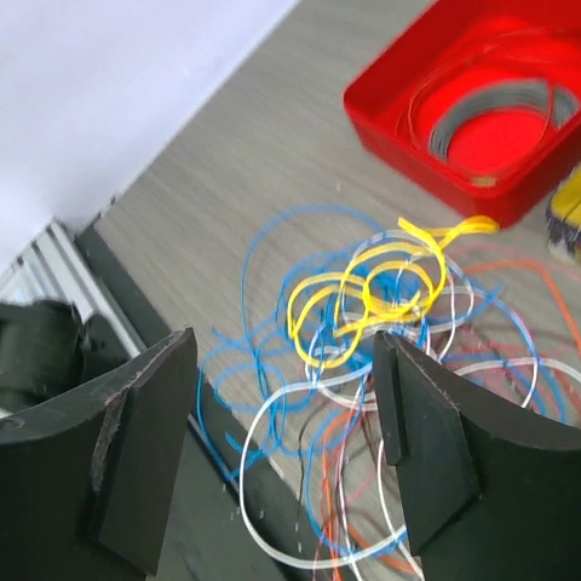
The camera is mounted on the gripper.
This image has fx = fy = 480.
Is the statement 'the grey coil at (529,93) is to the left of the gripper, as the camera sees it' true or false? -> false
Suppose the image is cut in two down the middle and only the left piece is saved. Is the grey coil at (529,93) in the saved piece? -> no
